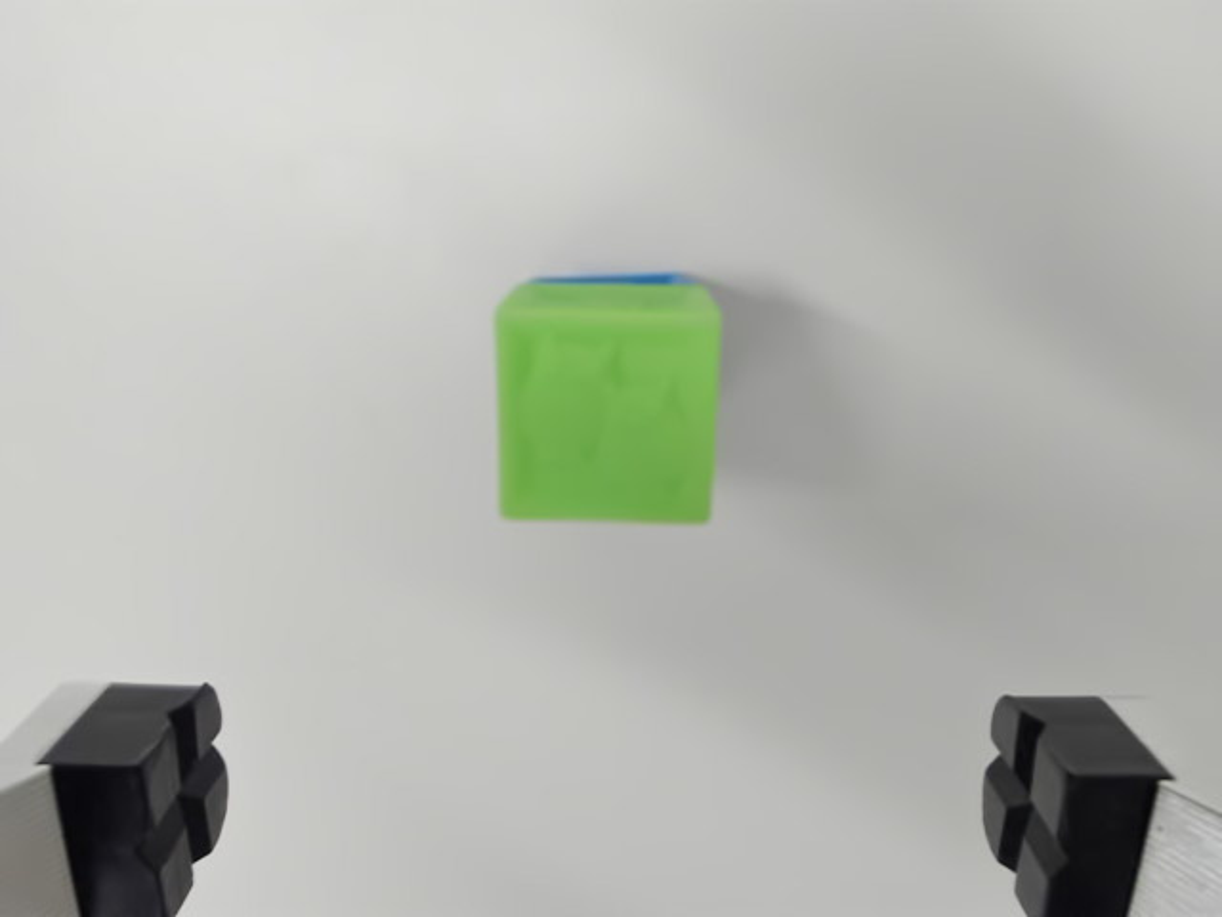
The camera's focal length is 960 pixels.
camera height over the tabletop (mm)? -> 335
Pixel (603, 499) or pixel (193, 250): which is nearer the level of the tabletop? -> pixel (193, 250)
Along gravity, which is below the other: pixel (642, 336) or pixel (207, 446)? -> pixel (207, 446)
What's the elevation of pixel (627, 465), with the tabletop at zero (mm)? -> 102
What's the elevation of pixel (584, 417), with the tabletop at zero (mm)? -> 102
